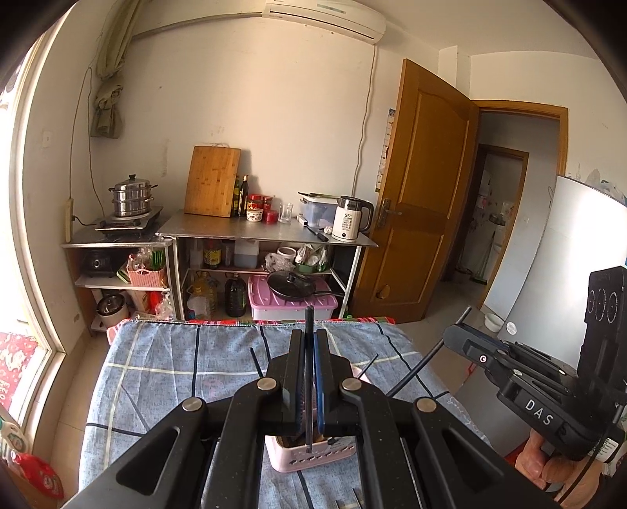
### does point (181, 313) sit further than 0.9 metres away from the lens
yes

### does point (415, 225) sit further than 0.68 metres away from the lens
yes

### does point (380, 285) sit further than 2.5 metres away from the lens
no

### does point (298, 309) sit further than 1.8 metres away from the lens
no

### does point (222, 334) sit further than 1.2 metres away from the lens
no

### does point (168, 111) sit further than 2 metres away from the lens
no

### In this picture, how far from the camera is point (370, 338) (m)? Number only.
0.62

